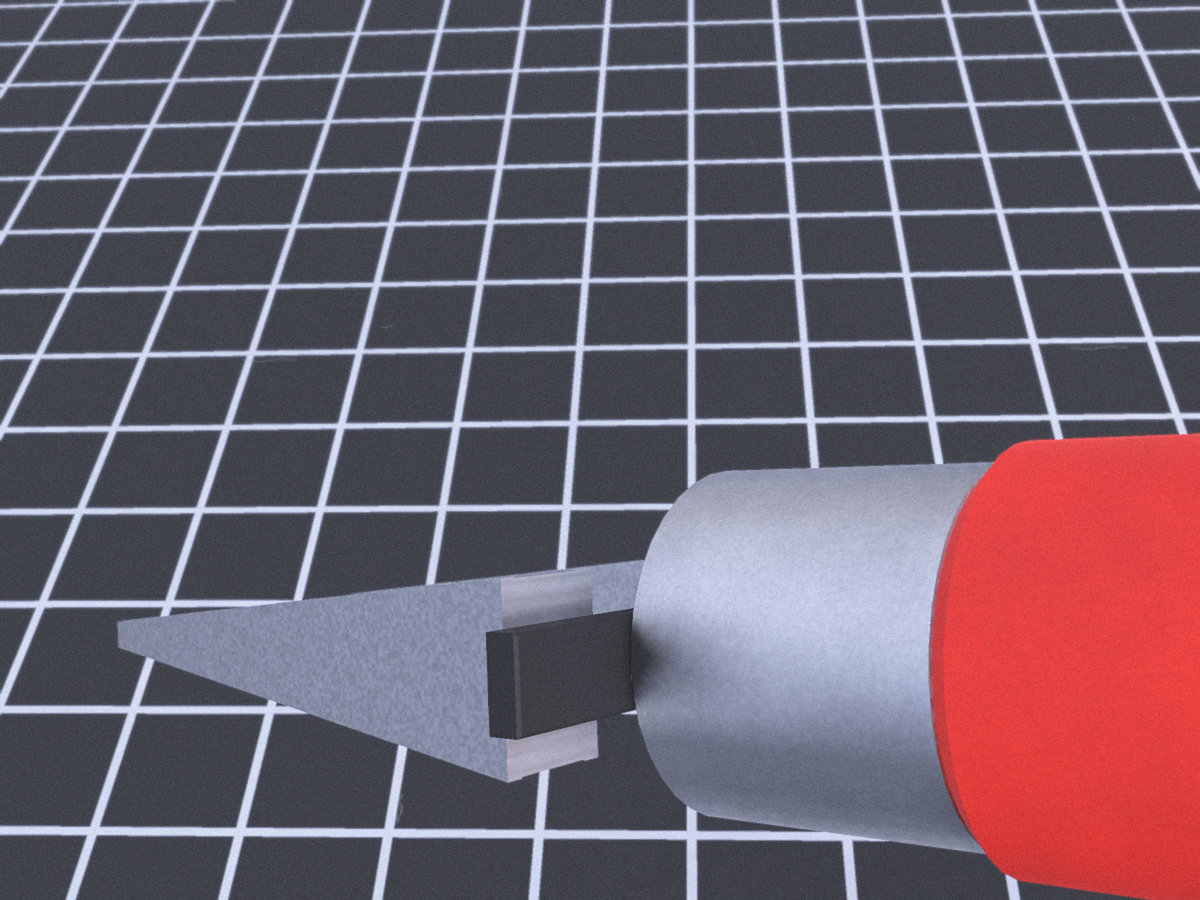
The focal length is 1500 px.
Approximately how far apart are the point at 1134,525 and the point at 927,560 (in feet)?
0.09

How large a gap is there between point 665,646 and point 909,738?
40 millimetres

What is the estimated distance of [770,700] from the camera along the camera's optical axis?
210 millimetres

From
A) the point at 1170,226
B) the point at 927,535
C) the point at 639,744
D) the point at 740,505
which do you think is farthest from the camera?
the point at 1170,226

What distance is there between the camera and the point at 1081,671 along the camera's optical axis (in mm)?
179

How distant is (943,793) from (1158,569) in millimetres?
43

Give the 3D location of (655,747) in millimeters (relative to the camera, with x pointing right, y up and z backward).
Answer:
(8, -45, -225)

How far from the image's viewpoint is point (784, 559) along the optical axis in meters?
0.21

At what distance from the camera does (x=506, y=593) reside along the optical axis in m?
0.21

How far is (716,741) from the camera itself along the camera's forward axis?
0.22m

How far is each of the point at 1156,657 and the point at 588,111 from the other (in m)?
0.73

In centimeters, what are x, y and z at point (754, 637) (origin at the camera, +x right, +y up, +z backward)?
(2.2, -2.6, -21.1)

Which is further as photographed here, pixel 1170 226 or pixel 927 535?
pixel 1170 226

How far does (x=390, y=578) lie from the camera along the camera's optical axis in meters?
0.61

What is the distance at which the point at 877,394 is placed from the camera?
67.2 cm

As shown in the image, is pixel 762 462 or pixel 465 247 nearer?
pixel 762 462

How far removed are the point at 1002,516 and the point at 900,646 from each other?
22 mm

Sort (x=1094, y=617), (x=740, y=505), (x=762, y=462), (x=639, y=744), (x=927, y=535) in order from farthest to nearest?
(x=762, y=462), (x=639, y=744), (x=740, y=505), (x=927, y=535), (x=1094, y=617)

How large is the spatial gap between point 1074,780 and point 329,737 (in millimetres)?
407

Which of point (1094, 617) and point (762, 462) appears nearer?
point (1094, 617)

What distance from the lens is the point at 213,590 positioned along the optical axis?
608 millimetres

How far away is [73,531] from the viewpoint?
25.10 inches

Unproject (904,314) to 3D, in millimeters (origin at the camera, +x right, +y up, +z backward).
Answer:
(144, 64, -713)
